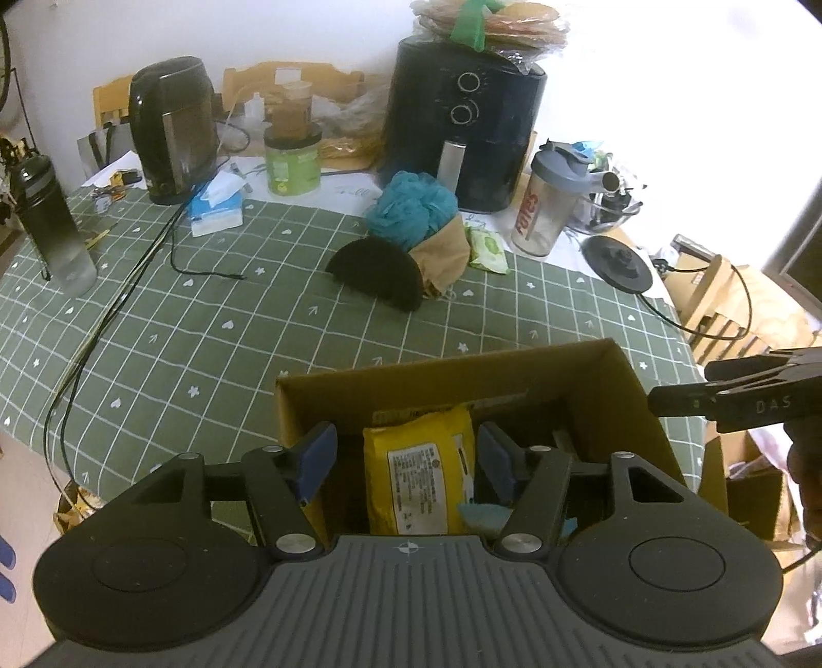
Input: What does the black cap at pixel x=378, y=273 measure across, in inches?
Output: 2.7 in
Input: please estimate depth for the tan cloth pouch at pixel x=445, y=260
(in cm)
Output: 51.2 cm
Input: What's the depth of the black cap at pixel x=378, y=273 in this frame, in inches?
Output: 17.7 in
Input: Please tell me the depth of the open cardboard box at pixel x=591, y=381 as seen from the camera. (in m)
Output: 0.295 m
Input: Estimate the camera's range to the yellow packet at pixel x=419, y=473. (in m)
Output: 0.237 m
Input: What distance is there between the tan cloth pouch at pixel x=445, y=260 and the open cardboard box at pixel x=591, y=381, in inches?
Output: 11.0 in
